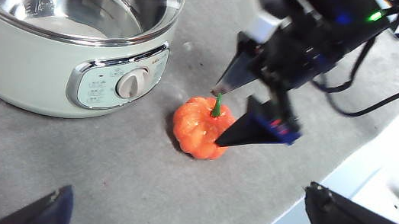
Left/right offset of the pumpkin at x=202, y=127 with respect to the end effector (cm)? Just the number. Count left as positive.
-1.4

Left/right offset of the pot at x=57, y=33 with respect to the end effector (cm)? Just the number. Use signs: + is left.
11.4

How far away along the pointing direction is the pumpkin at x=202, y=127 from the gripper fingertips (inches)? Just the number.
11.3

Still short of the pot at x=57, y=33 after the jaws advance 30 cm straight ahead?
nope

